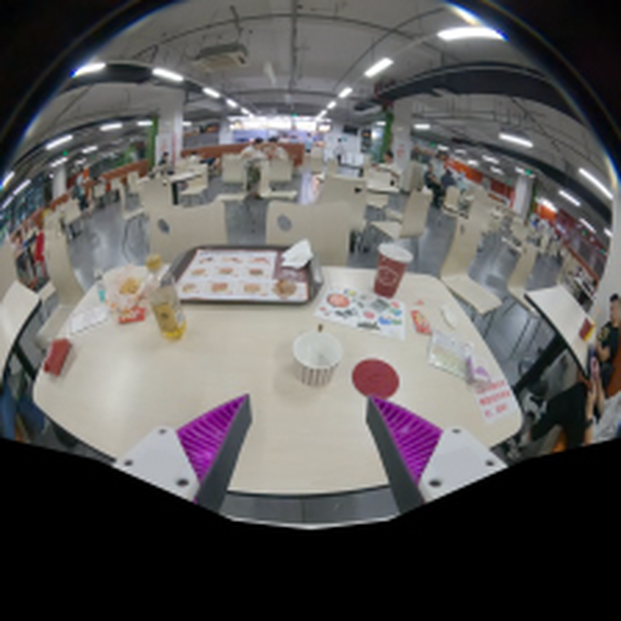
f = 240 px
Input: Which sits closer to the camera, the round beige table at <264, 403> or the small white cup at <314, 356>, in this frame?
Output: the round beige table
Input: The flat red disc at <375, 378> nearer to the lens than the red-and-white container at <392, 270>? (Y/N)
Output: Y
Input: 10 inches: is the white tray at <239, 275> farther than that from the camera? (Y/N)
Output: Y
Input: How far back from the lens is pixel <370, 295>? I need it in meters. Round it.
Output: 0.62 meters
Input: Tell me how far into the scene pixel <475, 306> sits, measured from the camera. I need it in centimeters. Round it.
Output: 122 centimeters
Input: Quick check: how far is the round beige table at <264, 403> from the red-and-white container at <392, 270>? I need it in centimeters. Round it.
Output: 42 centimeters
